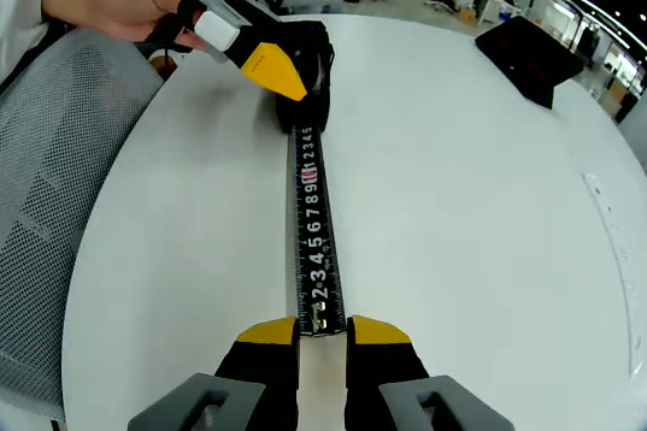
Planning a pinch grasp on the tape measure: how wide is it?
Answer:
0.021m.
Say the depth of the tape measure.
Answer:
0.120m.
